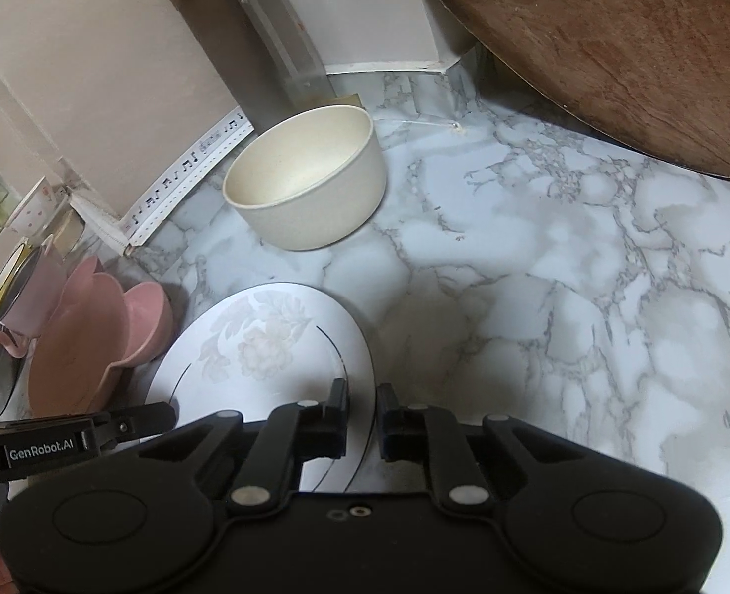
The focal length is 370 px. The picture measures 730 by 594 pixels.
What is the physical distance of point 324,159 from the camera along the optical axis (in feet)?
0.94

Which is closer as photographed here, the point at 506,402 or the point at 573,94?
the point at 506,402

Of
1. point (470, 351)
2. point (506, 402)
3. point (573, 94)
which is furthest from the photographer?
point (573, 94)

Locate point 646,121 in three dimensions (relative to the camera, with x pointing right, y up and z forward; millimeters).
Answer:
(203, 127, 187)

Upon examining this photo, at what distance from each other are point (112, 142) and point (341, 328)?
8.92 inches

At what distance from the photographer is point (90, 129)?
197 mm

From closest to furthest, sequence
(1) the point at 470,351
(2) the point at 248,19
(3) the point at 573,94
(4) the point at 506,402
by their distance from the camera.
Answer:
(4) the point at 506,402
(1) the point at 470,351
(3) the point at 573,94
(2) the point at 248,19

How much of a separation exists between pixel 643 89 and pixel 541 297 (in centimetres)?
17.1

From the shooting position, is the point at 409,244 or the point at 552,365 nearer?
the point at 552,365

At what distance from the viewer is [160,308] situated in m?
0.23

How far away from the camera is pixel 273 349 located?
0.635ft

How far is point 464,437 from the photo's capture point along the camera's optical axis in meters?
0.08

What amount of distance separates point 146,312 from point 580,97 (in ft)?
1.21

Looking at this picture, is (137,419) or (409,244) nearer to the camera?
(137,419)

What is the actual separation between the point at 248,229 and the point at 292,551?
28.7 cm

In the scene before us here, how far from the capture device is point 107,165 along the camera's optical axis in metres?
0.22

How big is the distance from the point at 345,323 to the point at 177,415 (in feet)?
0.38

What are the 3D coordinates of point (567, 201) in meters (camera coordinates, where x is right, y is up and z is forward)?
(0.132, 0.063, 0.211)

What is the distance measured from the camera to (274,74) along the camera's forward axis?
10.97 inches

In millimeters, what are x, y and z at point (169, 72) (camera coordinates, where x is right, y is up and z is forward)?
(-156, 181, 227)

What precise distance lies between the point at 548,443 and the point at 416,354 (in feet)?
0.38

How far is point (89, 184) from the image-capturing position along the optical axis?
0.701ft

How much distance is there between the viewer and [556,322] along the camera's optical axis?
0.564 ft
